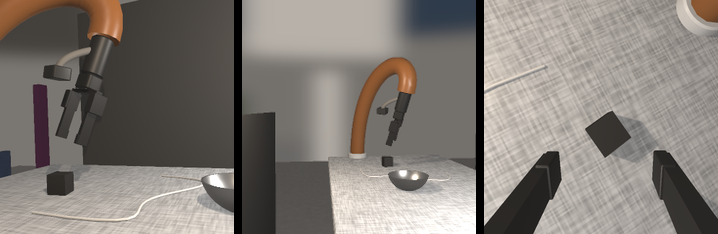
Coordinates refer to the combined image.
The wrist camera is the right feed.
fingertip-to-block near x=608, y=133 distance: 65 millimetres
